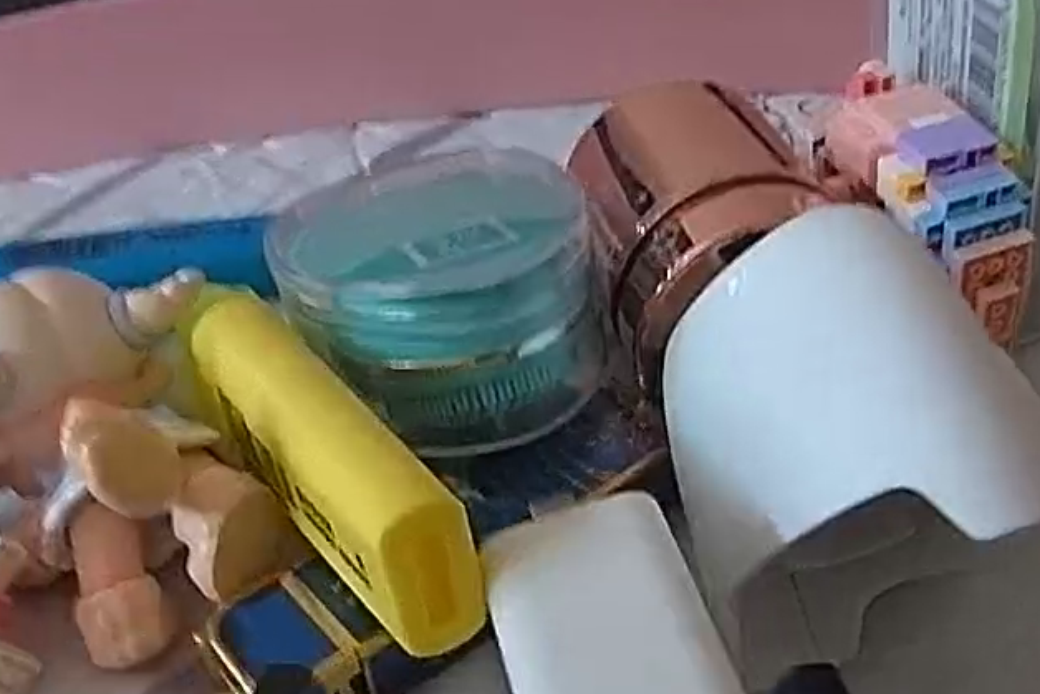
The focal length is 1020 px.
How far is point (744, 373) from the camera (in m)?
0.13
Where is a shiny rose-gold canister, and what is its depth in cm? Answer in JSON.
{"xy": [691, 179], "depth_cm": 16.5}
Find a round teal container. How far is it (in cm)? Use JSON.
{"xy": [434, 312], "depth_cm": 14.7}
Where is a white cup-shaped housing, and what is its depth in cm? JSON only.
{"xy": [857, 395], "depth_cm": 11.7}
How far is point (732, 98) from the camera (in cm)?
19.0
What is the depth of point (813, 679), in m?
0.10
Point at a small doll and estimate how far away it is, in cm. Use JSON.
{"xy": [86, 411], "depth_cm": 11.9}
